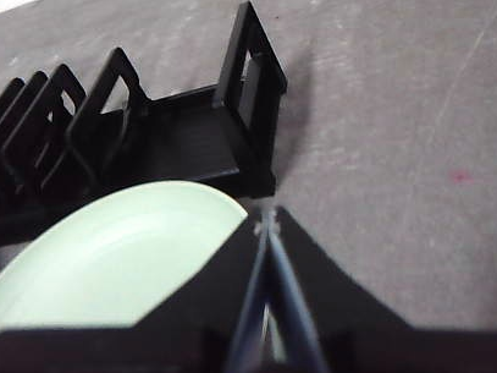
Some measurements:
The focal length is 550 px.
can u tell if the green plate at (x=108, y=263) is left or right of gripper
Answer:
Left, no doubt.
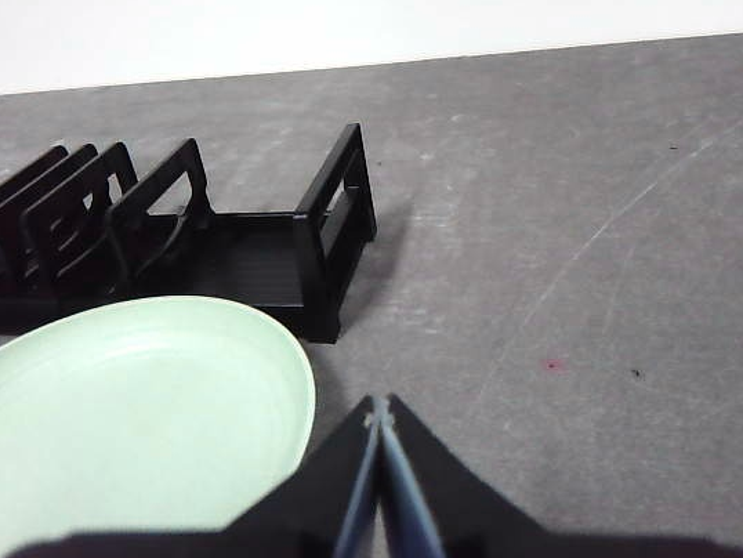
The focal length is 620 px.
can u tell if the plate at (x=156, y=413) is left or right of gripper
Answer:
Left, no doubt.
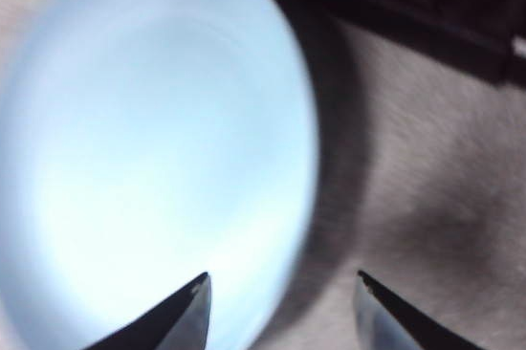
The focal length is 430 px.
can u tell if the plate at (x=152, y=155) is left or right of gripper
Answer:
Left, no doubt.
